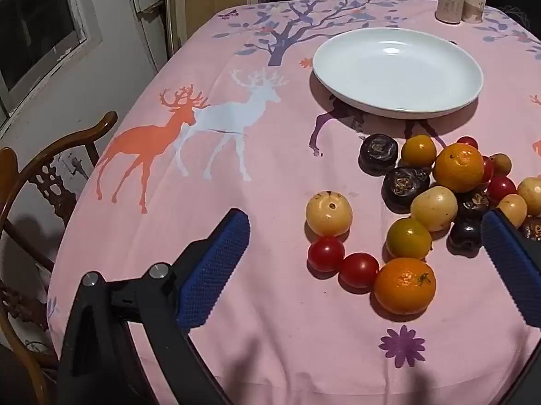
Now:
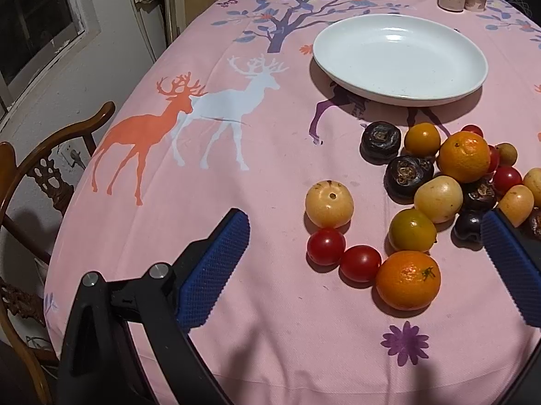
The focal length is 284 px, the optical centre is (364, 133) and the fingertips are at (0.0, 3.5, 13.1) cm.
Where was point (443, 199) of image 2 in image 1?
[439, 209]
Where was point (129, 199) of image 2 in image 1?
[134, 208]
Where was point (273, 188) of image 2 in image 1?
[275, 198]
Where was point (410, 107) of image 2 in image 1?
[407, 120]
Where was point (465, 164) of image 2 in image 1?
[460, 175]
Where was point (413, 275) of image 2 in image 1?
[409, 280]
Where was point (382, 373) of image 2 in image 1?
[380, 375]
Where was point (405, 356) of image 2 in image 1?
[402, 358]
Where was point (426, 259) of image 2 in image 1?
[422, 266]
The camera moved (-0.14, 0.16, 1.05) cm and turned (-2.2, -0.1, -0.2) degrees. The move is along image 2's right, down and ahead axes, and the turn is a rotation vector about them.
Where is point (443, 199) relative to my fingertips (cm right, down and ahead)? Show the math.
Same point in image 1: (439, 209)
Lens distortion: small
Without the rotation = (439, 209) rotated by (2.2, 0.1, 0.2) degrees = (439, 198)
Disparity in x = 439 - 443 = -4 px, too small to triangulate
Depth by eye ≈ 21.8 cm
Right of the camera ≈ 6.4 cm
Down from the camera ≈ 5.4 cm
From the fingertips = (right, down, depth) - fingertips = (6.4, 5.4, 21.8) - (0.0, 3.5, 13.1) = (6.4, 1.9, 8.7) cm
Between the fingers? no
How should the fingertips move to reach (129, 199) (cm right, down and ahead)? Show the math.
Same point in image 1: (134, 208)
Lens distortion: too large to triangulate
Depth by eye ≈ 21.9 cm
Right of the camera ≈ -25.1 cm
Down from the camera ≈ 7.1 cm
From the fingertips = (right, down, depth) - fingertips = (-25.1, 7.1, 21.9) - (0.0, 3.5, 13.1) = (-25.1, 3.6, 8.8) cm
Between the fingers? no
